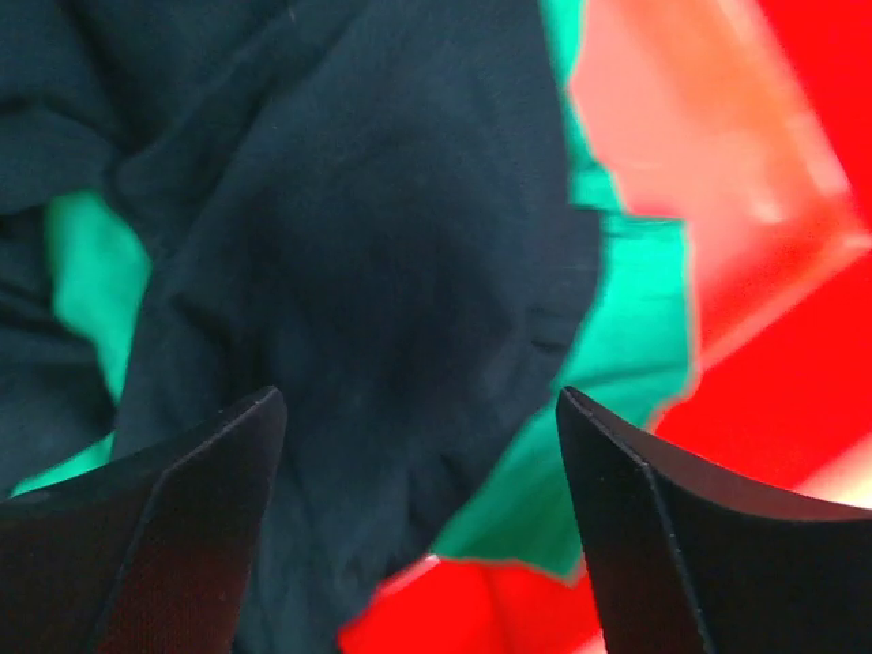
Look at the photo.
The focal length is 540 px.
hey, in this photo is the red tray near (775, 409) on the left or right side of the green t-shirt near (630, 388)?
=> right
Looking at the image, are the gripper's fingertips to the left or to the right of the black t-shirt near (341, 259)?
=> right
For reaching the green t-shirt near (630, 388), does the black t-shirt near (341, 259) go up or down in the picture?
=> down
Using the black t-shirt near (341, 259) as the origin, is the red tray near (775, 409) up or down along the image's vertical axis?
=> down
